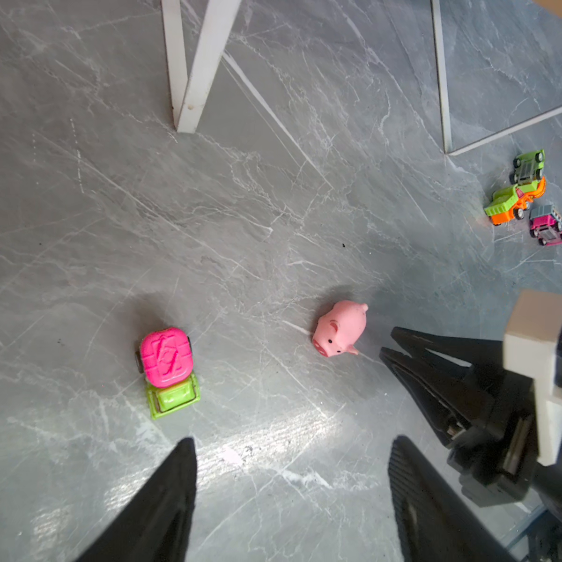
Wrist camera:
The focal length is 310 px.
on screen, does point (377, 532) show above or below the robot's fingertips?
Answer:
Below.
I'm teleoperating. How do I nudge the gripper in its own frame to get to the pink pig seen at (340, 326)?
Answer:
Right by 3.6 centimeters; down by 5.2 centimeters; forward by 13.5 centimeters.
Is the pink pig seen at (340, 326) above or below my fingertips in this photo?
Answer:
Above.
